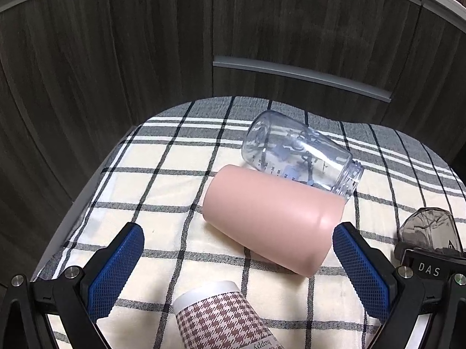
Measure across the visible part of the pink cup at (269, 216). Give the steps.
Physical size ≈ 6.2 cm
Endpoints: (255, 252), (284, 179)
Size in the image = √((284 - 255)² + (252 - 179)²) = 79 px
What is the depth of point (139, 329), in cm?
13.6
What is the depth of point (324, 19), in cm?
50.4
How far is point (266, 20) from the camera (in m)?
0.547
